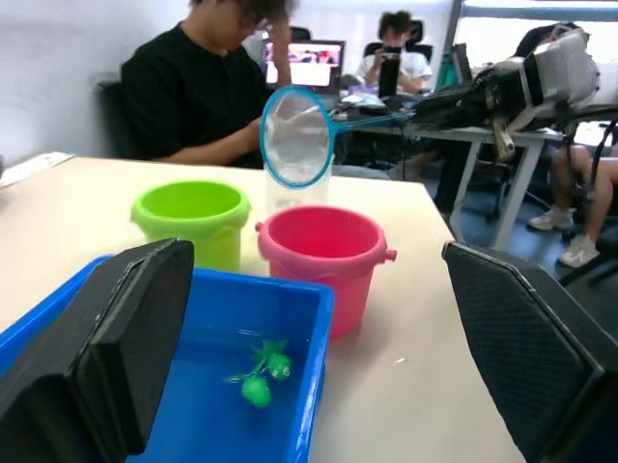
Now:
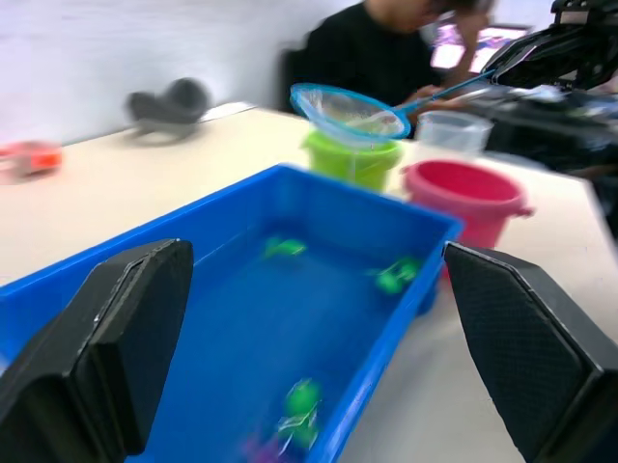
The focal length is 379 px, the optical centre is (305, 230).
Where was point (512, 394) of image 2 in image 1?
on the gripper
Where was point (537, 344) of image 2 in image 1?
on the gripper
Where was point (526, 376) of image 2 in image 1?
on the gripper
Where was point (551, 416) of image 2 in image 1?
on the gripper
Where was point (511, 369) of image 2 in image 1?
on the gripper
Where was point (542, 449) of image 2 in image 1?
on the gripper
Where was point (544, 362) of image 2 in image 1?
on the gripper
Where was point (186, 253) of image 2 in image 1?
on the gripper
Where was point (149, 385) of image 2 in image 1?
on the gripper
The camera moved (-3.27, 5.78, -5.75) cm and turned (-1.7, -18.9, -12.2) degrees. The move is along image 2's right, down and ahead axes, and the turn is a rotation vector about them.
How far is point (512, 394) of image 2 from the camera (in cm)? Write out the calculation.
In image 1: it moves with the camera, so can't triangulate
Estimated depth ≈ 7.2 cm
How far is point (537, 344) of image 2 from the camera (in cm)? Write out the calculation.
In image 1: it moves with the camera, so can't triangulate
Estimated depth ≈ 6.5 cm
